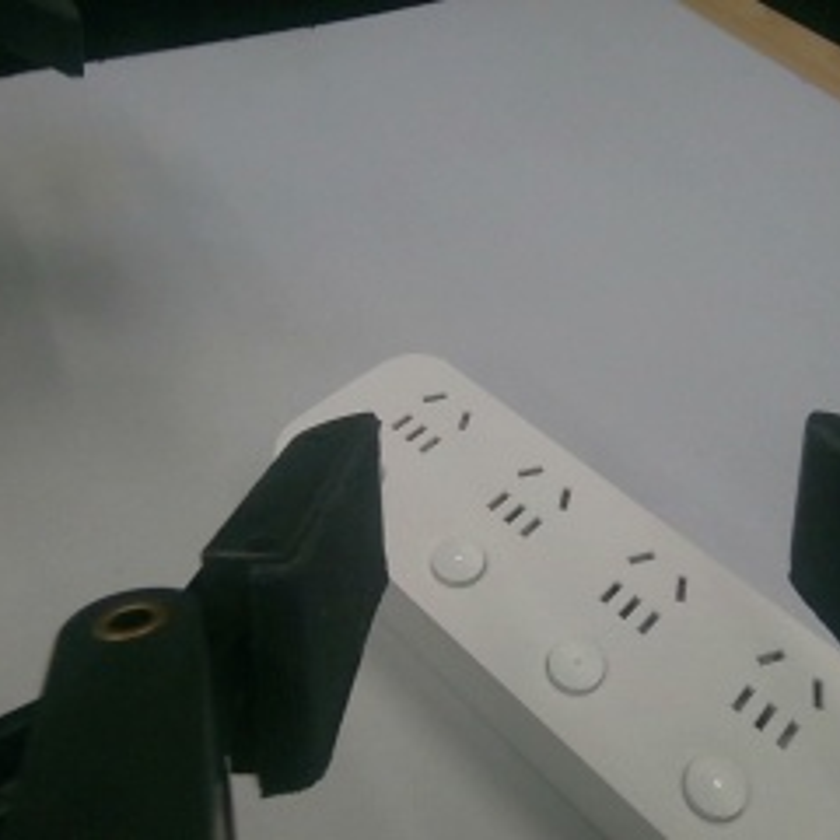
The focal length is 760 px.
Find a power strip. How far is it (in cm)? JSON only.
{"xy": [701, 722], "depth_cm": 18.5}
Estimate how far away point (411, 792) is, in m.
0.201
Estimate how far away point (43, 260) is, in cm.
33.0
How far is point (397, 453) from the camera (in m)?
0.234
